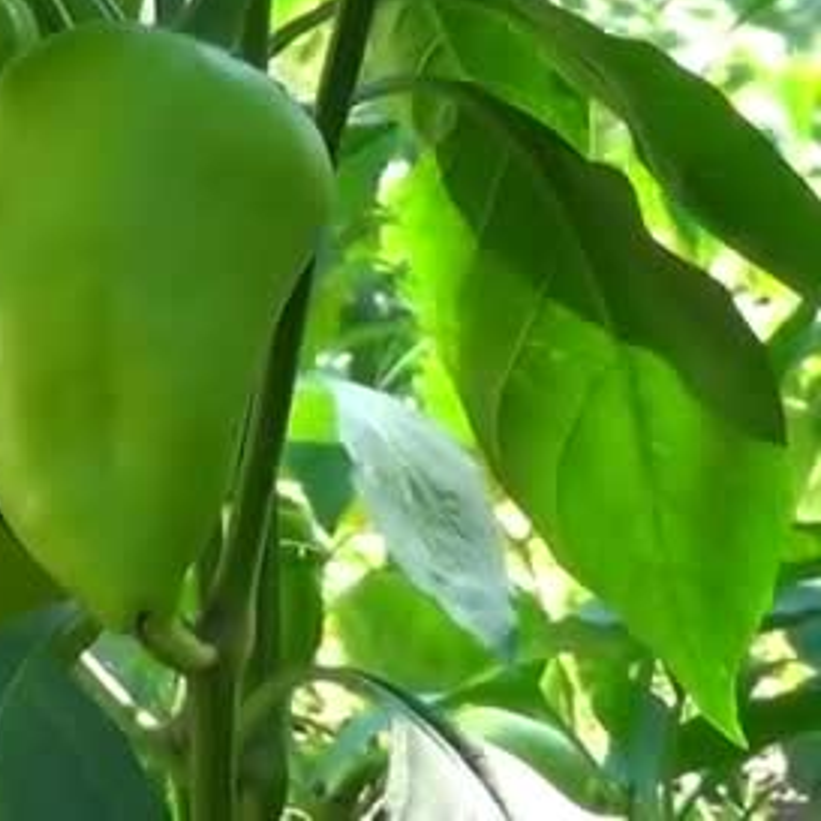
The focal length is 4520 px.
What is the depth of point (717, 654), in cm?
98.0
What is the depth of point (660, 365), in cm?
96.2
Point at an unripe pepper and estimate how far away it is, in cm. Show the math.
Location: (127, 296)
Opposite edges: (91, 608), (157, 31)
Size in pixels = sqrt((157 - 91)^2 + (608 - 31)^2) = 581 px
Physical size ≈ 9.5 cm
Depth = focal length * physical size / size in pixels = 4520 * 9.5 / 581 = 73.9 cm
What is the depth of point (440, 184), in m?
1.023
